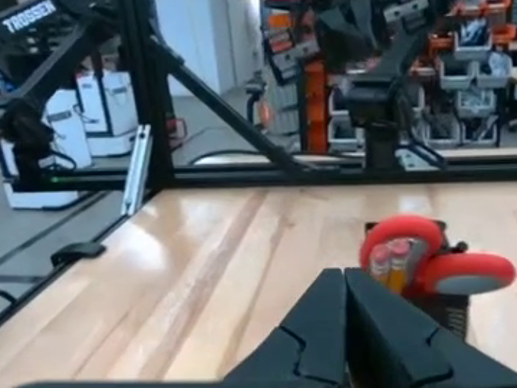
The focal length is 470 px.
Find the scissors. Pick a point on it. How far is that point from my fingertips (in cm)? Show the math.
Where the fingertips would meet: at (339, 287), depth ≈ 10.9 cm
Scissors: at (434, 269), depth ≈ 21.5 cm
Forward = object depth − fingertip depth = 21.5 − 10.9 = 10.6 cm
Right of the fingertips ≈ 5.4 cm
Down from the fingertips ≈ 1.0 cm
Distance = √(forward² + right² + down²) = √(10.6² + 5.4² + 1.0²) = 11.9 cm
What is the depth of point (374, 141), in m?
0.697
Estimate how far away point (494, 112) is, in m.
2.181
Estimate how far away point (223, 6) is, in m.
4.554
